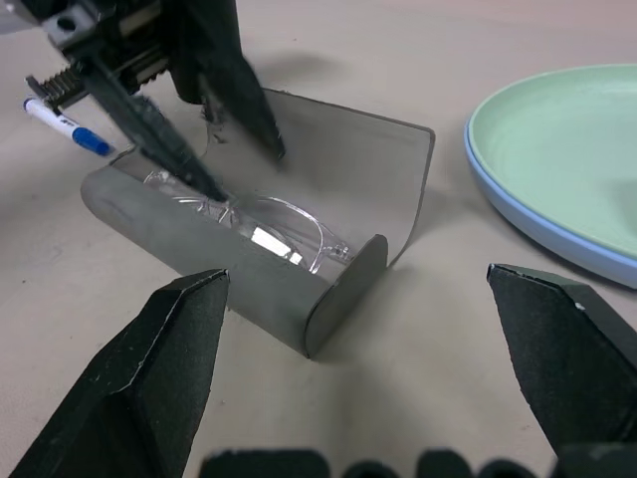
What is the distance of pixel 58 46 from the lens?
13.2 centimetres

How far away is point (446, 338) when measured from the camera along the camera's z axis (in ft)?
0.477

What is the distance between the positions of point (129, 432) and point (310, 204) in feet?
0.491

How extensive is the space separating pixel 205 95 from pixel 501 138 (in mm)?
158

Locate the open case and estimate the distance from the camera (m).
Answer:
[298,298], 0.128 m

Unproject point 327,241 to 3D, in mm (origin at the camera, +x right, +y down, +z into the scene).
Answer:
(6, 1, 183)

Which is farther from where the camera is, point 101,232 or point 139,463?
point 101,232

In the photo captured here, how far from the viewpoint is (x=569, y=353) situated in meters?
0.071

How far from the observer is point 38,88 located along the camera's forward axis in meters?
0.152

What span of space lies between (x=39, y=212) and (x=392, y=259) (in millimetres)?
200

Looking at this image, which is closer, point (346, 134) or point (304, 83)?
point (346, 134)

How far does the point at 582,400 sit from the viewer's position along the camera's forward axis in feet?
0.222

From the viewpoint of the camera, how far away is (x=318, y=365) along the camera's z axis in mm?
143

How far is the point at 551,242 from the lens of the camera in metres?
0.155

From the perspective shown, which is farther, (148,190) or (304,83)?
(304,83)

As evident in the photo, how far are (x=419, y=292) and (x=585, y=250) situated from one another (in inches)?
2.44

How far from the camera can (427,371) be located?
0.137m

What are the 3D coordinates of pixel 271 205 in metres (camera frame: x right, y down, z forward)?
(-0.022, -0.017, 0.203)
